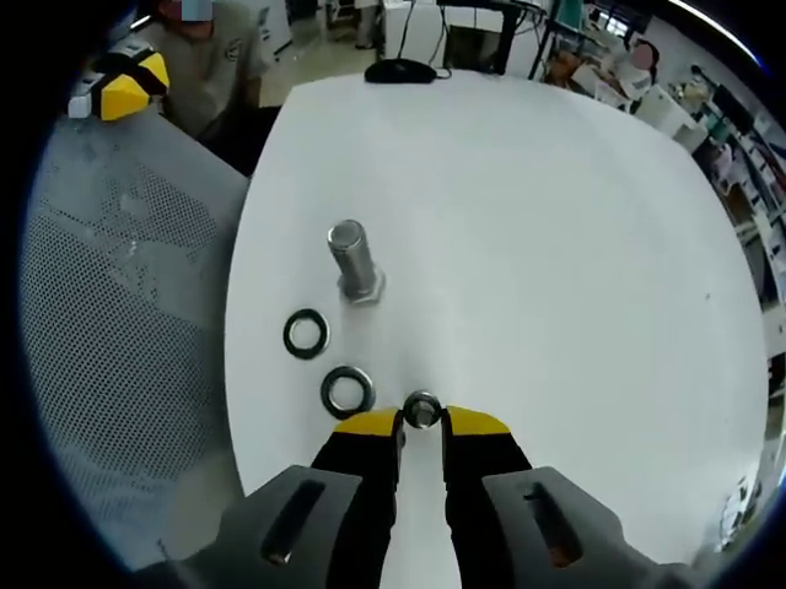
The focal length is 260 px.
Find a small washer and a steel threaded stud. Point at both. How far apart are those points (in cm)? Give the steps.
Small washer: pixel (421, 409), depth ≈ 12.4 cm
Steel threaded stud: pixel (353, 260), depth ≈ 13.2 cm
Gap across the image ≈ 8.4 cm
Depth gap = 13.2 - 12.4 = 0.8 cm
Distance = sqrt(gap across the image^2 + depth gap^2) = sqrt(8.4^2 + 0.8^2) = 8.4 cm
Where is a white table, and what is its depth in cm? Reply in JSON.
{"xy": [528, 246], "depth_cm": 20.3}
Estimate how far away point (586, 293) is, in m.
0.190
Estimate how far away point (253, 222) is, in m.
0.208
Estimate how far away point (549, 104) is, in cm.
31.2
